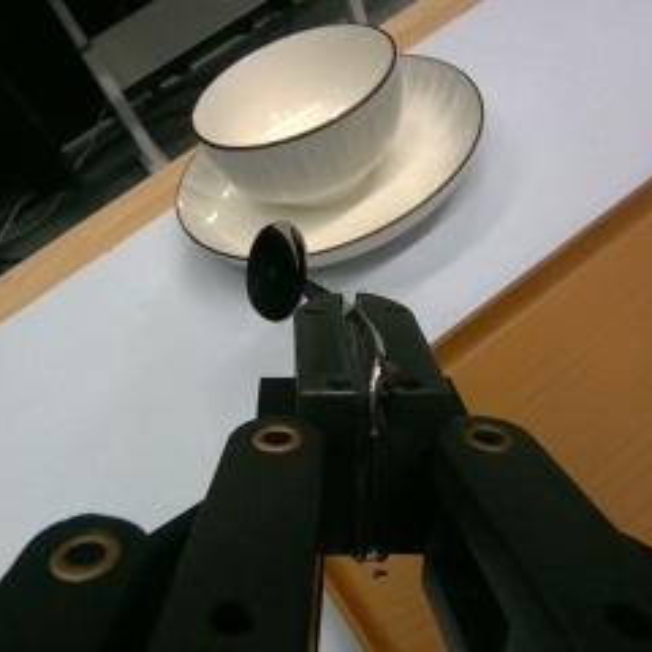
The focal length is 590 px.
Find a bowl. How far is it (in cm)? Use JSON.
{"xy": [300, 110], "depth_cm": 35.4}
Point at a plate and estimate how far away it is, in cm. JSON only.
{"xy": [218, 232], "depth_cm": 33.3}
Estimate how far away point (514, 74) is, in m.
0.367
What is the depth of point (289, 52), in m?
0.346
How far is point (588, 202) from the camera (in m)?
0.282
